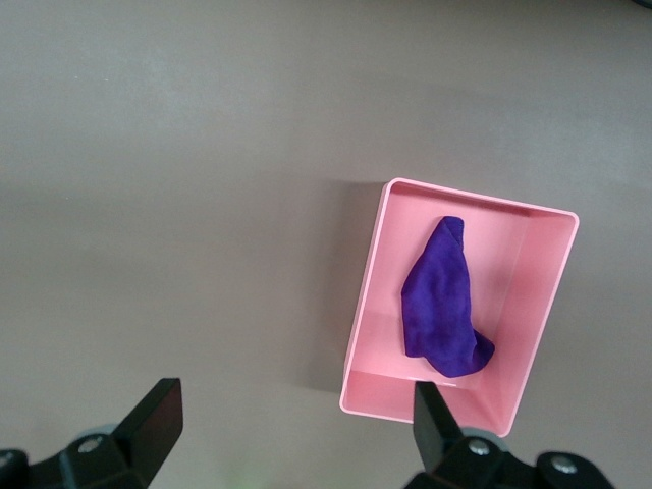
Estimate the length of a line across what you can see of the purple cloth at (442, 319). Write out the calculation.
Physical size ≈ 20.4 cm
Edges: (424, 249), (457, 376)
Size in the image = sqrt((457 - 424)^2 + (376 - 249)^2) = 131 px
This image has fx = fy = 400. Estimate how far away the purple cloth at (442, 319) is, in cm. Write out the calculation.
Distance from the camera = focal length * physical size / size in the image = 400 * 20.4 / 131 = 62.3 cm
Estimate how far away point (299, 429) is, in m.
0.654
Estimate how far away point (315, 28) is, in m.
0.524
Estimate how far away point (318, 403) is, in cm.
64.4
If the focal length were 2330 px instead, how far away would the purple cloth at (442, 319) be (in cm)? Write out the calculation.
Distance from the camera = focal length * physical size / size in the image = 2330 * 20.4 / 131 = 362.8 cm
